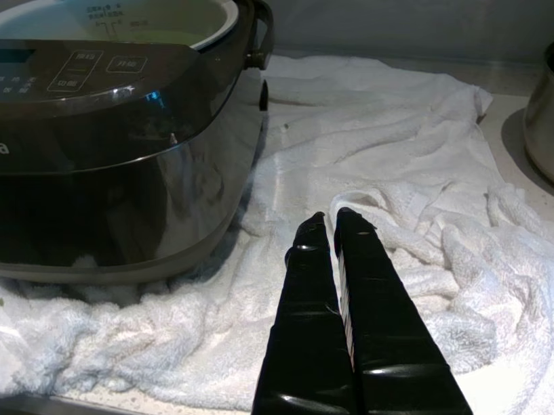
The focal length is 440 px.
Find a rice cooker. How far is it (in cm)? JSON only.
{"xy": [62, 147], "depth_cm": 24.2}
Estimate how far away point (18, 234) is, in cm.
29.5
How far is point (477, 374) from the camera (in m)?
0.297
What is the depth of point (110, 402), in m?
0.318
